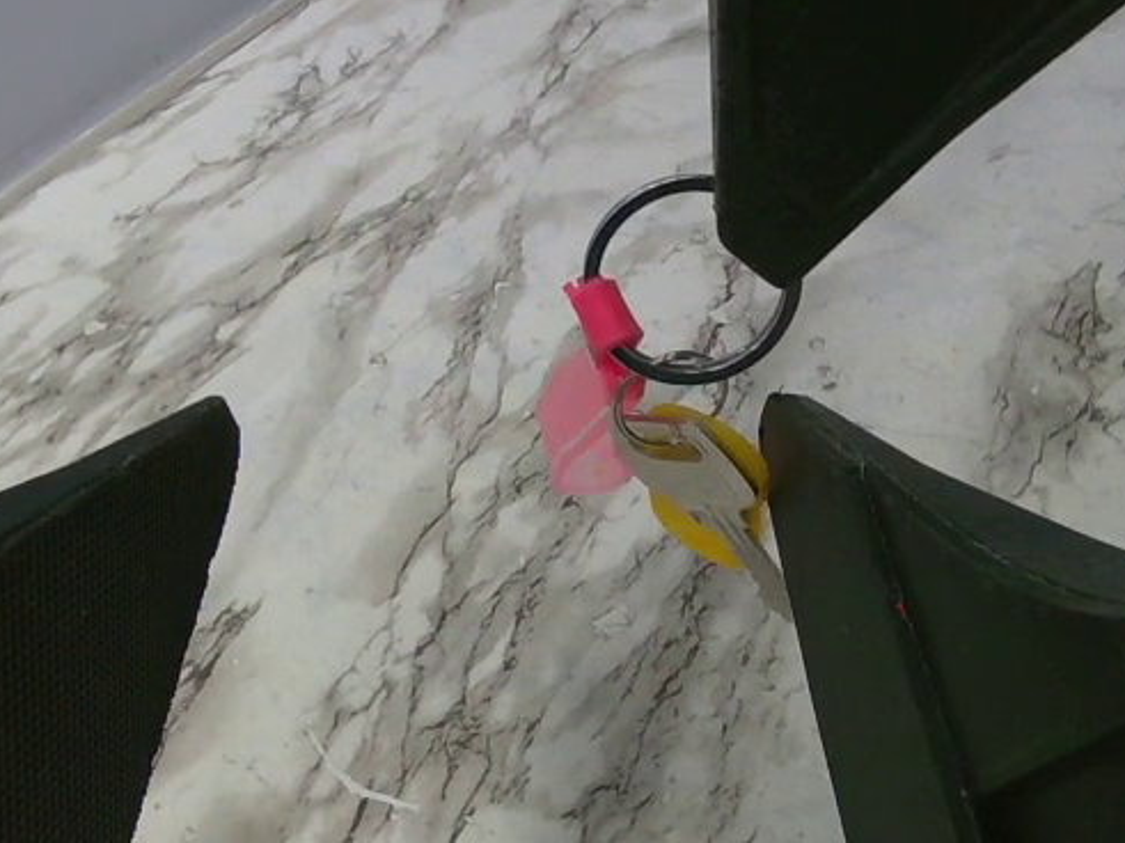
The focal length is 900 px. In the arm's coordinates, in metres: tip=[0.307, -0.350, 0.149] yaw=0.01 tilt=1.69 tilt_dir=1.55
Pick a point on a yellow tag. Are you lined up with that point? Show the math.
Yellow tag: at (695, 534)
Spot straight below the gripper: (625, 731)
Error right in the image ≈ 0.028 m
Error up in the image ≈ -0.008 m (measured in the arm's xy plane; from this camera angle, the point appears above the landing spot)
Image right, in the arm's axes = (cos(yaw), sin(yaw)) = (cos(0.01), sin(0.01)) = (1.000, 0.010)
Image up, in the arm's axes = (-sin(yaw), cos(yaw)) = (-0.010, 1.000)
Move = error right × image right + error up × image up = 0.028 × (1.000, 0.010) + (-0.008) × (-0.010, 1.000) = (0.028, -0.008) m
Goal = tip + move = (0.307, -0.350) + (0.028, -0.008) = (0.335, -0.358) m
Distance to move = √(0.028² + (-0.008)²) = 0.029 m
Lined up (within 0.02 m)? 0.029 ≥ 0.02, so no
